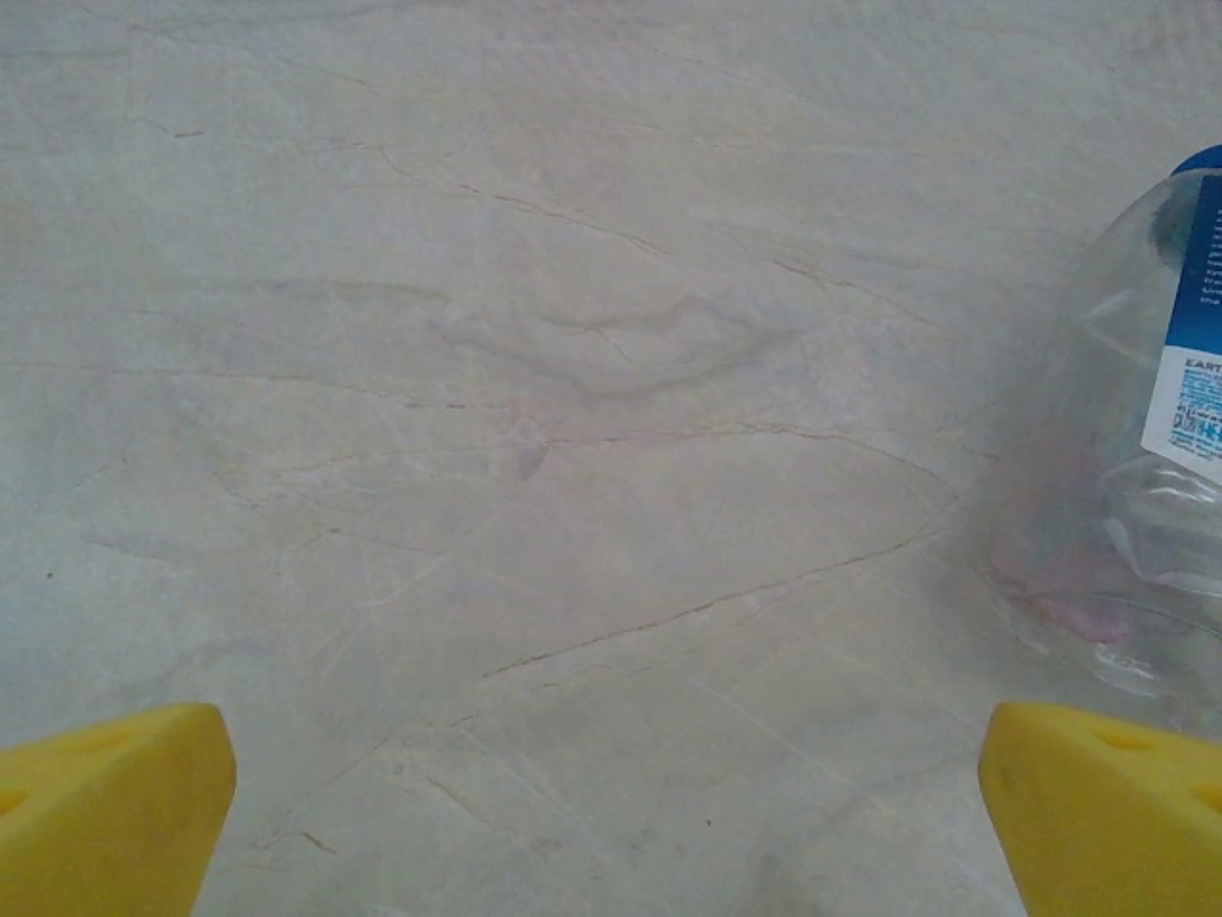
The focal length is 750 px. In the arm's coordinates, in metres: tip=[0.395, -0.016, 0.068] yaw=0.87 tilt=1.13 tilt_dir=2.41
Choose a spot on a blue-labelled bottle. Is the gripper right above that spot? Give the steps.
Blue-labelled bottle: pixel (1146, 478)
Going straight down, the gripper lands at: (585, 836)
Offset right in the image ~ 0.089 m
Offset up in the image ~ 0.043 m
Image right, in the arm's axes = (cos(yaw), sin(yaw)) = (cos(0.87), sin(0.87)) = (0.645, 0.764)
Image up, in the arm's axes = (-sin(yaw), cos(yaw)) = (-0.764, 0.645)
Move = offset right * image right + offset up * image up = 0.089 * (0.645, 0.764) + 0.043 * (-0.764, 0.645) = (0.025, 0.096) m
New position = tip + move = (0.395, -0.016) + (0.025, 0.096) = (0.420, 0.080) m
Length of the move = sqrt(0.025**2 + 0.096**2) = 0.099 m
Lined up (within 0.02 m)? 0.099 >= 0.02, so no
